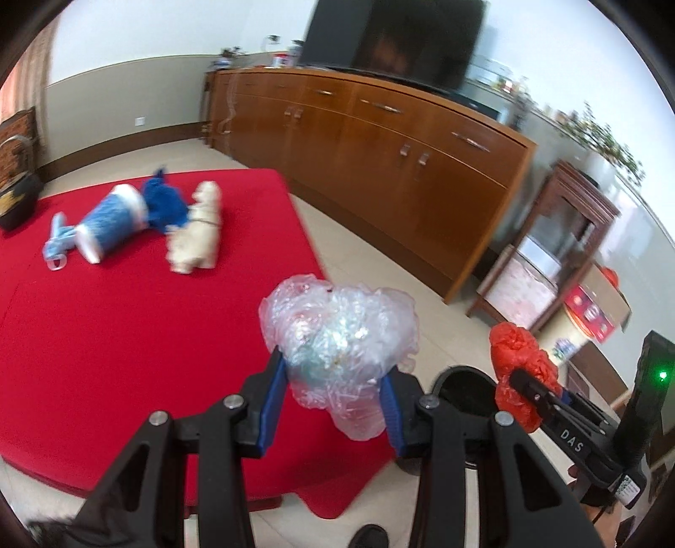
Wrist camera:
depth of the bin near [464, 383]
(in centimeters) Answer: Close to 52.9 centimeters.
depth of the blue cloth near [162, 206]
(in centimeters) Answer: Close to 27.2 centimeters.
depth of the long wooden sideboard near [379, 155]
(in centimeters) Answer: Close to 99.1 centimeters.
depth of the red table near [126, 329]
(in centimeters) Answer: Close to 17.4 centimeters.
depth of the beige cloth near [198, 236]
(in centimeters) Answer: Close to 24.0 centimeters.
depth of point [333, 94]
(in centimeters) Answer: Close to 98.7 centimeters.
